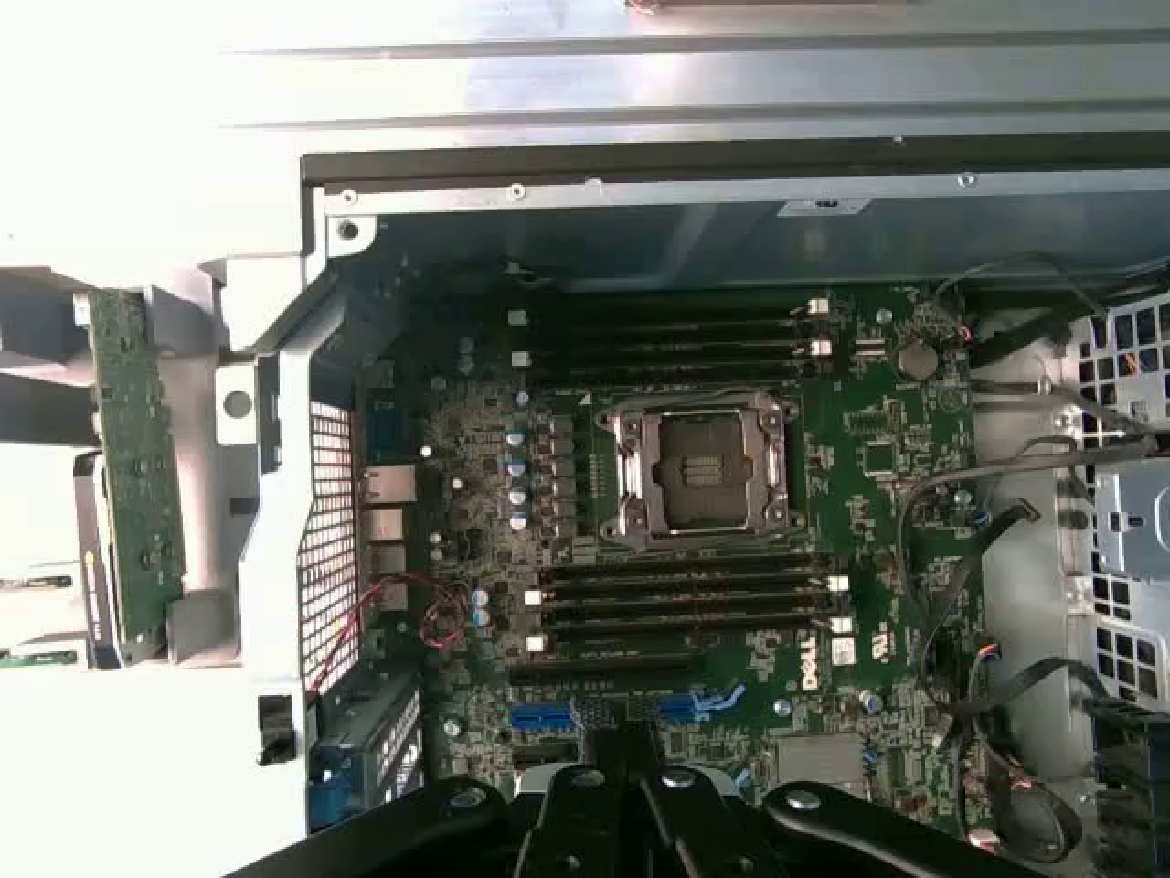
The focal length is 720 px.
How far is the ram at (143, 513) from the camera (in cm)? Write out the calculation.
Real size: about 16.2 cm
Opposite edges: (122, 291), (156, 651)
Size in pixels = sqrt((156 - 122)^2 + (651 - 291)^2) = 362 px
Depth = focal length * real size / size in pixels = 720 * 16.2 / 362 = 32.2 cm
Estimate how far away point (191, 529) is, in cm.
36.9
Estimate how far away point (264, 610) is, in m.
0.21
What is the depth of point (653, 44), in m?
0.39
